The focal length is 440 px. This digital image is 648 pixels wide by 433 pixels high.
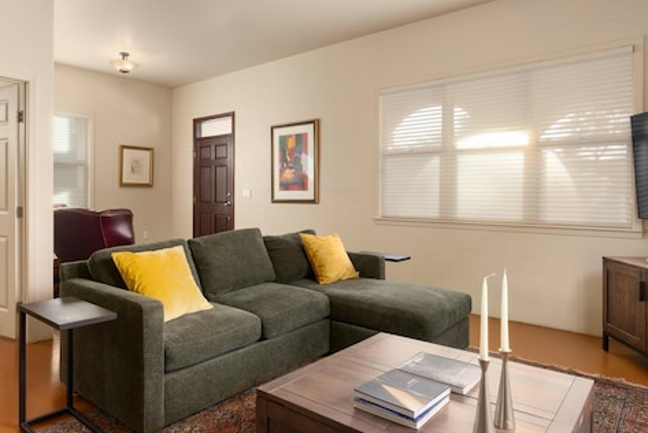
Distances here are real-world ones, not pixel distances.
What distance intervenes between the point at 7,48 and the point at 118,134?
3.40 m

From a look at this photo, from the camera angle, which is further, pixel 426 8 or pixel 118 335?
pixel 426 8

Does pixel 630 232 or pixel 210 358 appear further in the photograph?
pixel 630 232

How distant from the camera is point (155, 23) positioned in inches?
175

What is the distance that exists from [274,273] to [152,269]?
1239 mm

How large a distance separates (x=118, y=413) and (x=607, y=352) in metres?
3.37

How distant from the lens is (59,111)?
222 inches

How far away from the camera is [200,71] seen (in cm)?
624

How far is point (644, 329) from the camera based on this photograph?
122 inches

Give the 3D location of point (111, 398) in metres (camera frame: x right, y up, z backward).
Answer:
(-1.08, -0.92, -2.23)

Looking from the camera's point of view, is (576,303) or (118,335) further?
(576,303)

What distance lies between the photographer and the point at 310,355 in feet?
9.96

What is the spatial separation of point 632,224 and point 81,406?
159 inches

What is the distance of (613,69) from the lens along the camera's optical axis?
368 cm

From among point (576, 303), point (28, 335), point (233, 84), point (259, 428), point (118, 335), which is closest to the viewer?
point (259, 428)

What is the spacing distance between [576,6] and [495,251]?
219 cm

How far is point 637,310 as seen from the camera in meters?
3.15

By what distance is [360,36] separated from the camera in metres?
4.99

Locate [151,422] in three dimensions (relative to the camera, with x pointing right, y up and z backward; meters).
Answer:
(-0.82, -0.97, -2.10)

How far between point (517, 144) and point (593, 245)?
1.03 metres

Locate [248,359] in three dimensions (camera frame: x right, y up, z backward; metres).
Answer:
(-0.44, -0.82, -2.58)

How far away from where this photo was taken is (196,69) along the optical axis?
240 inches

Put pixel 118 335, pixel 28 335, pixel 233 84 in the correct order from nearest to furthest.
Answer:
pixel 118 335 → pixel 28 335 → pixel 233 84
